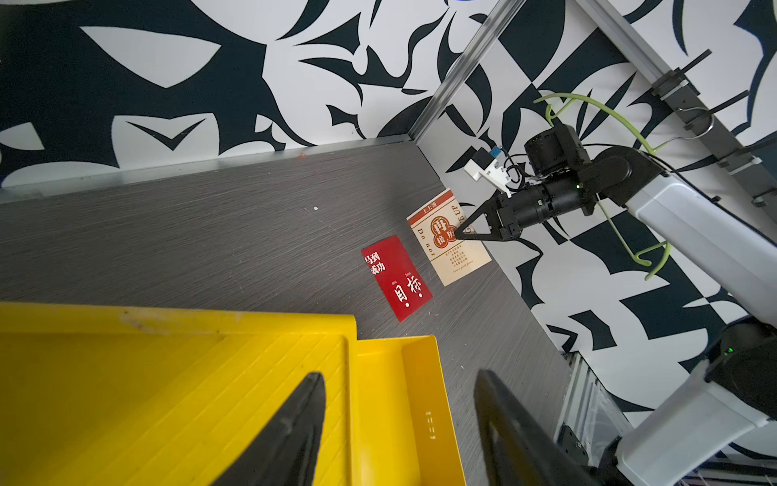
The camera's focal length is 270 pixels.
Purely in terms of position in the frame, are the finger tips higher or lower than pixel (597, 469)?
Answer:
Higher
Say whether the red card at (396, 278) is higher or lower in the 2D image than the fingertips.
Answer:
Higher
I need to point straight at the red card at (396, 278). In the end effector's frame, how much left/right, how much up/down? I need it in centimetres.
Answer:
Right 0.2 cm, down 22.1 cm
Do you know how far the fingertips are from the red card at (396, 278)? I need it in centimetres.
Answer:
43.2 cm
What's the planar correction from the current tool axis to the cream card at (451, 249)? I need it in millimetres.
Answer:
Right 100 mm, down 154 mm
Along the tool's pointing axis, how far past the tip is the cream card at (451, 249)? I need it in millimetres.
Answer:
359 mm
